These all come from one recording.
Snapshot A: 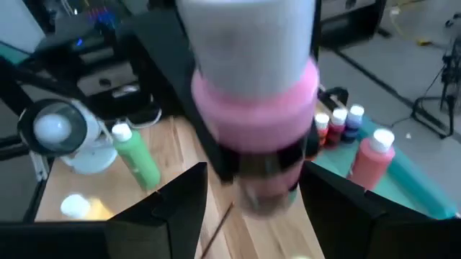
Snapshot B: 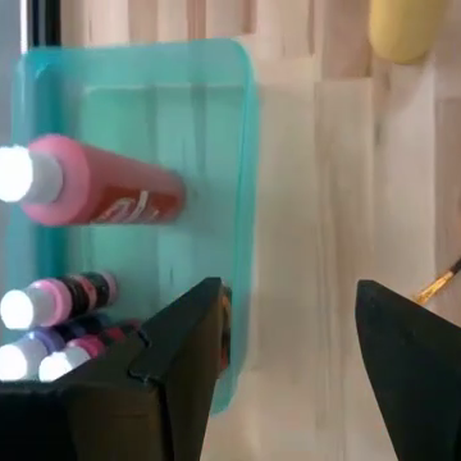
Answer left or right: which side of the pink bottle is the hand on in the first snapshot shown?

Left.

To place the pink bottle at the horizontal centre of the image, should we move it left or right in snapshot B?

Right.

